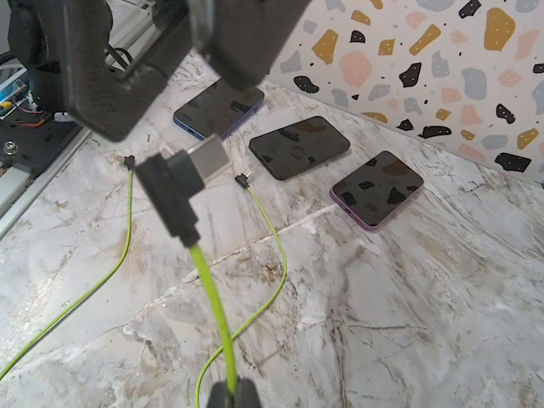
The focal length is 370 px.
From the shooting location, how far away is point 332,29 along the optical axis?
62.7cm

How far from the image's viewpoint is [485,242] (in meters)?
0.526

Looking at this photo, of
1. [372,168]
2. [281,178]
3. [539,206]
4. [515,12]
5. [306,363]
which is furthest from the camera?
[539,206]

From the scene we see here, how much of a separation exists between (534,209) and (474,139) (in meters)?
0.156

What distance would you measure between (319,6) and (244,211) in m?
0.377

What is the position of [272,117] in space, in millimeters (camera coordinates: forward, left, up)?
(549, 3, 120)

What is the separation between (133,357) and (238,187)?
211 mm

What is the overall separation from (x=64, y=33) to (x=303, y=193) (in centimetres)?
40.0

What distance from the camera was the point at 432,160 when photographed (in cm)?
61.2

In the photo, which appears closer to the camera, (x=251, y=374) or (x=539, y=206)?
(x=251, y=374)

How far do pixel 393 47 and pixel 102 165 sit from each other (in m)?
0.497

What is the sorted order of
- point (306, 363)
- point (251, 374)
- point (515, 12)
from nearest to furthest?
point (251, 374)
point (306, 363)
point (515, 12)

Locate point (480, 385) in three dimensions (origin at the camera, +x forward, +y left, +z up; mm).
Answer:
(388, -197, -162)

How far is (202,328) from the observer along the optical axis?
12.80 inches

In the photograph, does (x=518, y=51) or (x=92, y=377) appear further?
(x=518, y=51)

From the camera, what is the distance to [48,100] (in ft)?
1.279

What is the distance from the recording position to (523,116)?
67.1 centimetres

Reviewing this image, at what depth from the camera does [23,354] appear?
265mm

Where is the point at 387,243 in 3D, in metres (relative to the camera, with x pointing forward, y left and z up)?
(0.464, -0.134, -0.043)

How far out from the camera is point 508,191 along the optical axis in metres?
0.622

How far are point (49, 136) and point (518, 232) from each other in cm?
62.3

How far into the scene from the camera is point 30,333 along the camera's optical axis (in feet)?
0.899

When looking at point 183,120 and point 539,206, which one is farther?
point 539,206
